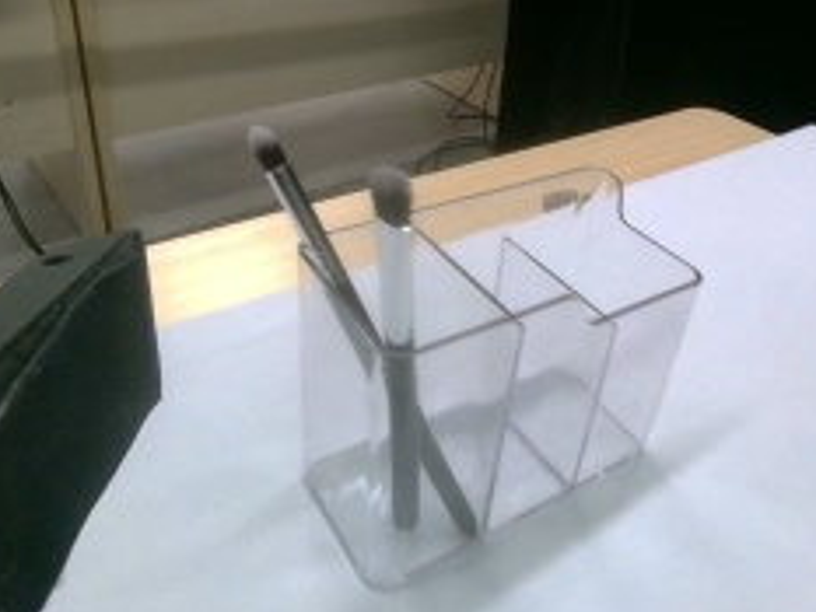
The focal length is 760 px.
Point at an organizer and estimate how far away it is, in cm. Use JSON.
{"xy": [464, 424], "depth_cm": 21.9}
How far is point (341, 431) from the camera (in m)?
0.233
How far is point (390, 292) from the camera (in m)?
0.181
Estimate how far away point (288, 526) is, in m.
0.259
